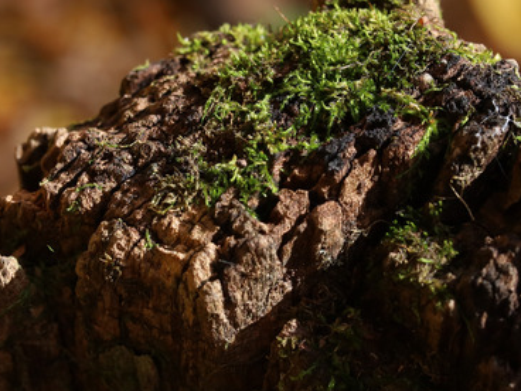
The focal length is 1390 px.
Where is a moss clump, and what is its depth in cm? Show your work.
Pixel: (327, 85)
Endpoints: (172, 145), (483, 46)
Size in pixels = √((483 − 172)² + (145 − 46)²) = 326 px
Real size ≈ 5.0 cm
Distance = focal length × real size / size in pixels = 1390 × 5.0 / 326 = 21.3 cm
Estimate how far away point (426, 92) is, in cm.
21.1
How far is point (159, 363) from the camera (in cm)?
21.4
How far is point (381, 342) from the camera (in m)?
0.207
